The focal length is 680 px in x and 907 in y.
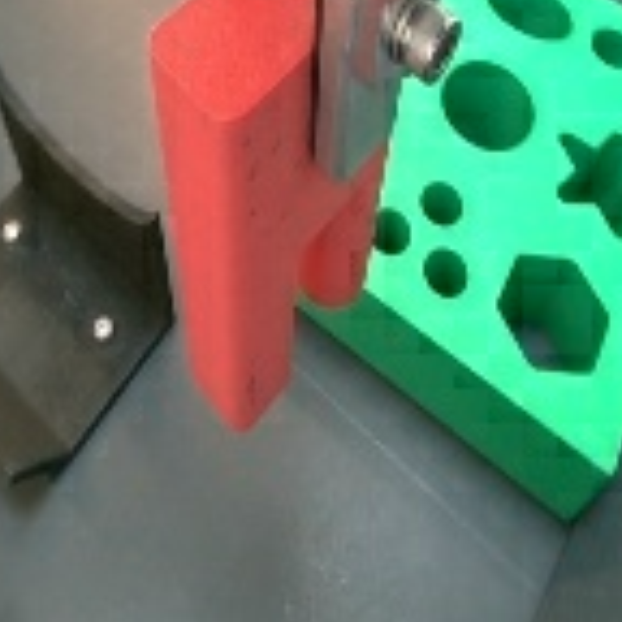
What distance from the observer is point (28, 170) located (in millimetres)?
373

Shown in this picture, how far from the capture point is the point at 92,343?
1.162ft

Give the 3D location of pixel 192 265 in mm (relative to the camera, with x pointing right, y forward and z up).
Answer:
(-28, 156, 8)

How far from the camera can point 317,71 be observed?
0.127 metres

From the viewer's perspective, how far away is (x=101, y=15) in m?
0.458

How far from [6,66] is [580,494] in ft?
1.293

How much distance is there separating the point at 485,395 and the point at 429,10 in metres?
0.227

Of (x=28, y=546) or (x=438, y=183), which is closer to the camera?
(x=28, y=546)

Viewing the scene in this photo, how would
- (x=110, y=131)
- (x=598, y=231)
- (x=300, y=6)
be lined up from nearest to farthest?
(x=300, y=6) < (x=598, y=231) < (x=110, y=131)

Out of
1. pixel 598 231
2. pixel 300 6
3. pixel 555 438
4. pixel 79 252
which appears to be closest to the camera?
pixel 300 6

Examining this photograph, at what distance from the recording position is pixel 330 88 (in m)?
0.125

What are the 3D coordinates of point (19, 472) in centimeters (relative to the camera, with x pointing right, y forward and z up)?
(-13.0, 30.0, -5.4)

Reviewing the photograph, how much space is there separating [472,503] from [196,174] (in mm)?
253

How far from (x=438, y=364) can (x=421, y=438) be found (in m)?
0.039

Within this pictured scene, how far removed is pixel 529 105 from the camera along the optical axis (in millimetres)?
388

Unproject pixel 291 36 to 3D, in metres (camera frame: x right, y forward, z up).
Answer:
(-0.004, 0.124, 0.039)

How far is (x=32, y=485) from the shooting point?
13.02 inches

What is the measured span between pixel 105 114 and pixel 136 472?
18.4 cm

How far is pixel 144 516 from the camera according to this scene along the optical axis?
0.330m

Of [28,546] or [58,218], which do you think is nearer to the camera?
[28,546]

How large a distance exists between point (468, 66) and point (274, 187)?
28.9 centimetres

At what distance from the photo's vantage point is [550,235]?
0.347m

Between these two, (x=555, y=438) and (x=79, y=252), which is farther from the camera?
(x=79, y=252)
